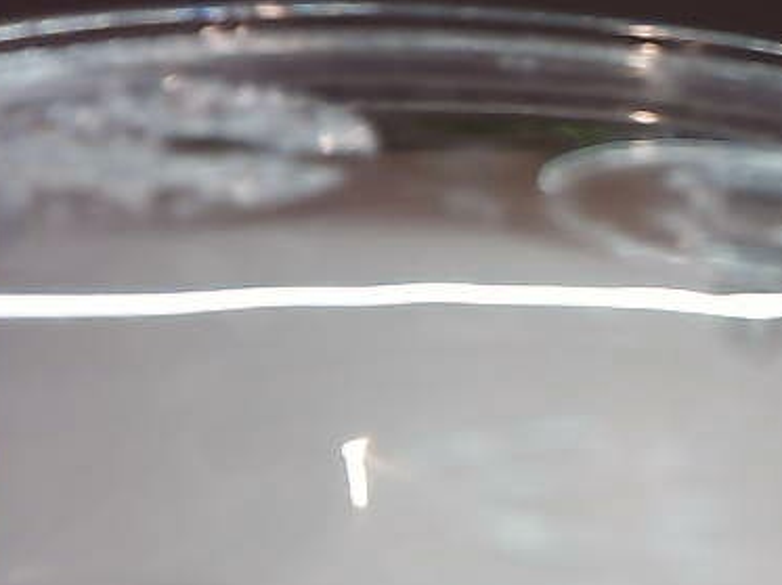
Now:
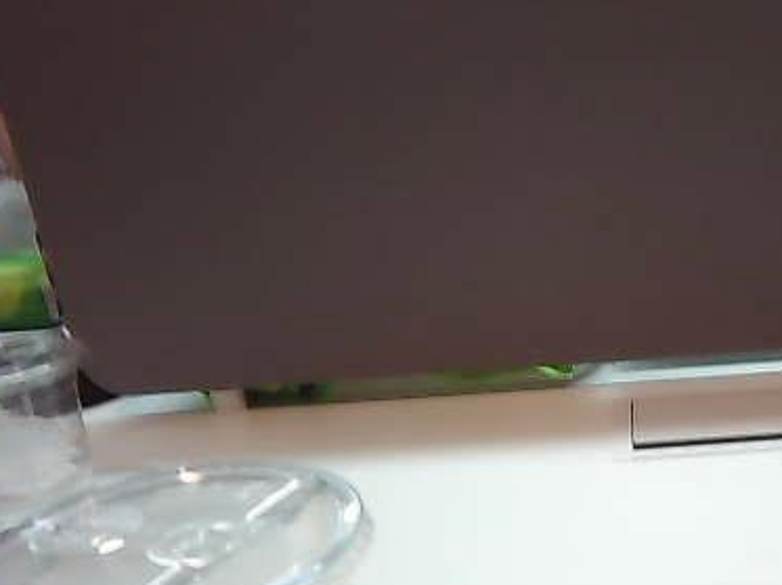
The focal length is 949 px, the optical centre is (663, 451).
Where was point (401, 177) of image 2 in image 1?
out of view
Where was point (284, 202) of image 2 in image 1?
out of view
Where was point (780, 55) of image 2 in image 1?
out of view
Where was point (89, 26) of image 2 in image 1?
out of view
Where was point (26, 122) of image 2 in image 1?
out of view
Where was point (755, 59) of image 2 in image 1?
out of view
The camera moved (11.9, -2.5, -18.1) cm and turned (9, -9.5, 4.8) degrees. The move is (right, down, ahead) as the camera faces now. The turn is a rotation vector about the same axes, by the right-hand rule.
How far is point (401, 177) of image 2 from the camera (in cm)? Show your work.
Match in image 1: out of view, so can't triangulate
Depth ≈ 66.9 cm
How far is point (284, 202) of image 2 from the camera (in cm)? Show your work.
Match in image 1: out of view, so can't triangulate
Depth ≈ 67.3 cm
